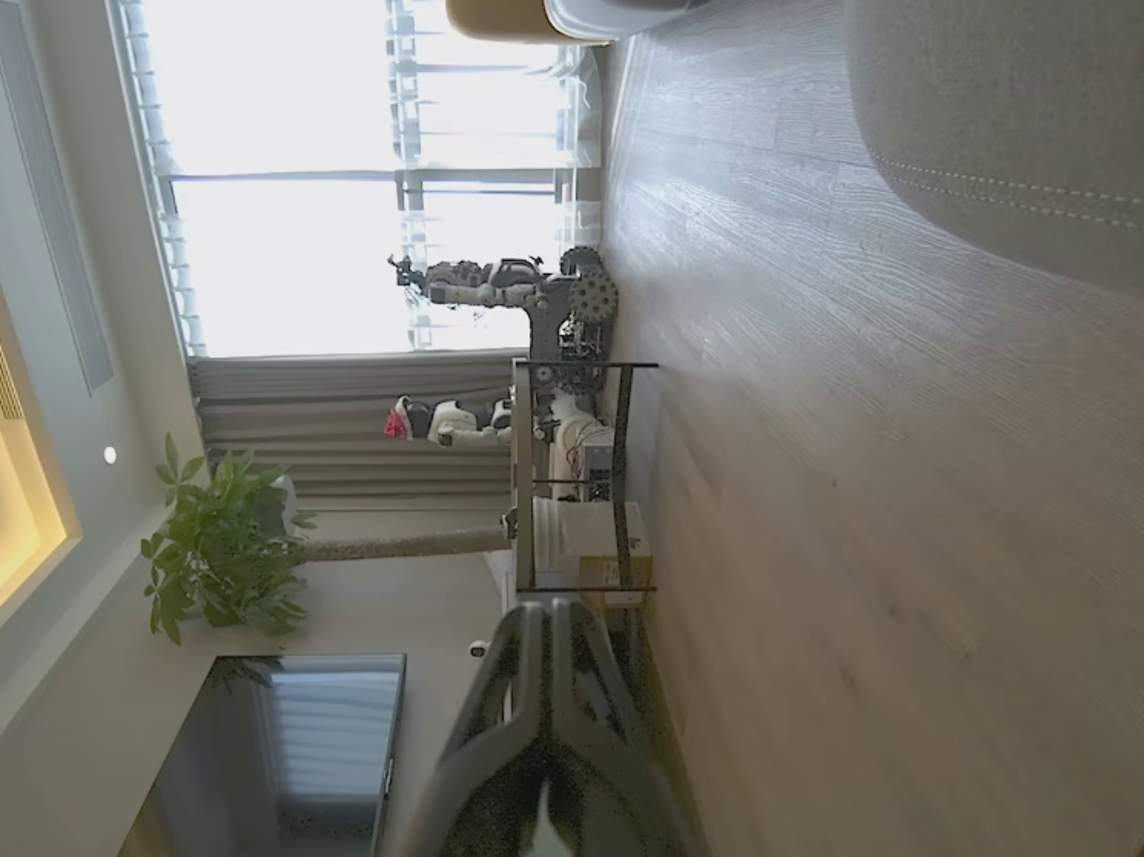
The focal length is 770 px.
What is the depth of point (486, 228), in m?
4.003
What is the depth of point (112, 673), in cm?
346.8
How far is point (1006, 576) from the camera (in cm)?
79.0
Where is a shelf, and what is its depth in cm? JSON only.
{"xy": [582, 475], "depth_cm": 316.3}
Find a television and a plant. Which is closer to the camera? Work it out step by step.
Television: at (267, 811), depth: about 262.7 cm
Plant: at (221, 550), depth: about 385.6 cm
Depths: 262.7 < 385.6
Answer: television
